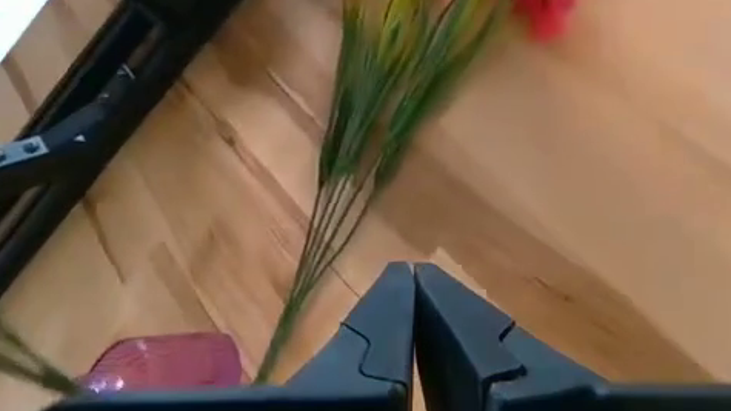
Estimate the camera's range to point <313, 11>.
roughly 32.0 cm

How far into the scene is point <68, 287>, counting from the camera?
roughly 36.6 cm

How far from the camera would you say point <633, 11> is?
roughly 24.1 cm

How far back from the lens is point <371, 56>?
roughly 29.0 cm

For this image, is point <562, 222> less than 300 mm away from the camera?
yes

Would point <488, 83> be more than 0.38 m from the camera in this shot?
no

